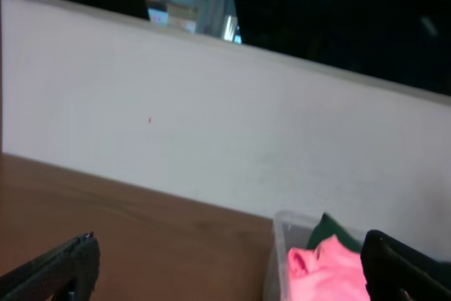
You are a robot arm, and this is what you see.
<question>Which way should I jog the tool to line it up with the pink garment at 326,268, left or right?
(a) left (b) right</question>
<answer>(b)</answer>
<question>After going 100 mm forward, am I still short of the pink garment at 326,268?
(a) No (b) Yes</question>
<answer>(b)</answer>
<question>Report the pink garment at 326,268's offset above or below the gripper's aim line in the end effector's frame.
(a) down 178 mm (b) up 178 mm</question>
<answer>(a)</answer>
